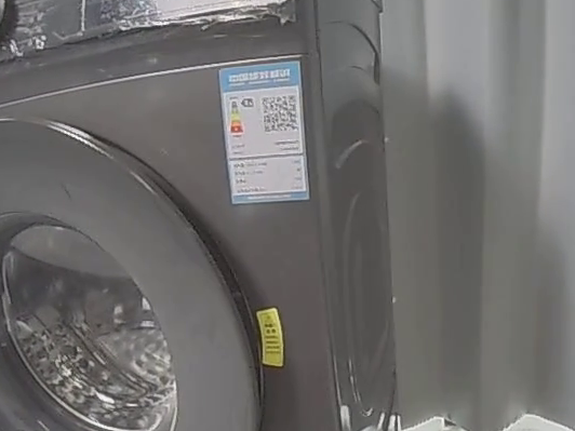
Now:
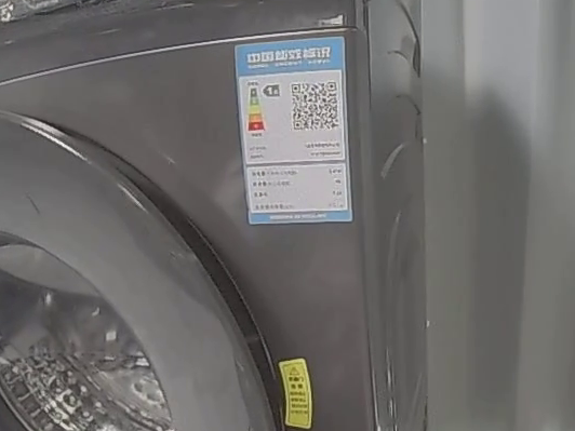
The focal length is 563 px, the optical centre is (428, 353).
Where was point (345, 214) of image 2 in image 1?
[304, 195]
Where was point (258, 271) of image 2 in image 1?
[241, 243]
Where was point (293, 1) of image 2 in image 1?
[261, 35]
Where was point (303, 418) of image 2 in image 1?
[276, 357]
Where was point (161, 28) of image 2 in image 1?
[162, 56]
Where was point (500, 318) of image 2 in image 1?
[464, 297]
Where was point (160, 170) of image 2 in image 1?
[164, 163]
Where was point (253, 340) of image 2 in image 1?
[237, 296]
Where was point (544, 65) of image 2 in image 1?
[495, 70]
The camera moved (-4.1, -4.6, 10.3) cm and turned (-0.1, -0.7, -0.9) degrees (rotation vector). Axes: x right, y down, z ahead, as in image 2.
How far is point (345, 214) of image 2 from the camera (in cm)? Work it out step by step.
In image 1: (304, 195)
Lens distortion: too large to triangulate
Depth: about 33.5 cm
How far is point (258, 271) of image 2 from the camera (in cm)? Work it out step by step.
In image 1: (241, 243)
Lens distortion: too large to triangulate
Depth: about 35.3 cm
